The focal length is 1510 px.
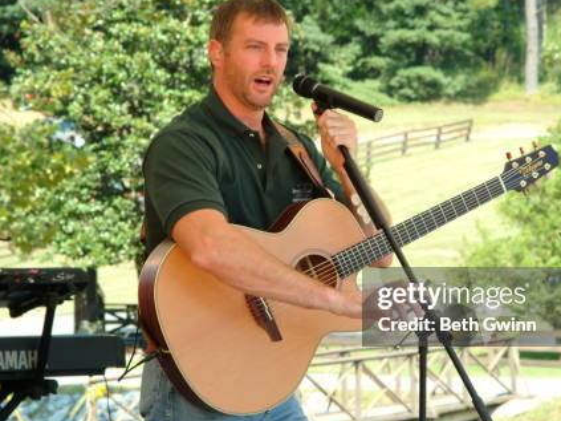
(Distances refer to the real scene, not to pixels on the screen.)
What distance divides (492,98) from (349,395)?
23.0 metres

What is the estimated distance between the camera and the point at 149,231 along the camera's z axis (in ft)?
13.7

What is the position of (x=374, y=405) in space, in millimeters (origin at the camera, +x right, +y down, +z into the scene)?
(1097, 2271, 17626)

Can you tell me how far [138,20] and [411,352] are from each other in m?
8.43

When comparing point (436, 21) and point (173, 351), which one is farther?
point (436, 21)

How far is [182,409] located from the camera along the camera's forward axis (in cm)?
403

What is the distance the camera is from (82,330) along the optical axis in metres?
23.8

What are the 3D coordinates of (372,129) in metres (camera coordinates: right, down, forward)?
(2.35, -2.08, 38.93)

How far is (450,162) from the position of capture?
37513 mm

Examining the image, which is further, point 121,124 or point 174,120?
point 121,124

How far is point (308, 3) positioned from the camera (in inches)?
1461

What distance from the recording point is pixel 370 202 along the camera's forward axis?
13.9 ft

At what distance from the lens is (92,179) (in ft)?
77.9

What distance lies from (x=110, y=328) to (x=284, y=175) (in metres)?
22.5

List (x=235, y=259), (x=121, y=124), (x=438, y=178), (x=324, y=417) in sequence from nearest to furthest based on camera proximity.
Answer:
1. (x=235, y=259)
2. (x=324, y=417)
3. (x=121, y=124)
4. (x=438, y=178)

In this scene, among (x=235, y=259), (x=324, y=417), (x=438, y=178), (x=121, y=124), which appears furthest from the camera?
(x=438, y=178)

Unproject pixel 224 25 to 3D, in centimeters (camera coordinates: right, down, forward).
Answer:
(-15, -51, 420)

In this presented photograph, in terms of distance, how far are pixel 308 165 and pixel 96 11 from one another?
1002cm

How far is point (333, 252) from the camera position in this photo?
4.42 m

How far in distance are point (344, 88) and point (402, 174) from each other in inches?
114

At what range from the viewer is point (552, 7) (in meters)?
39.4

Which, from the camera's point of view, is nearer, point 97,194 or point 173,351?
point 173,351

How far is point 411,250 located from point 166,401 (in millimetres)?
28388
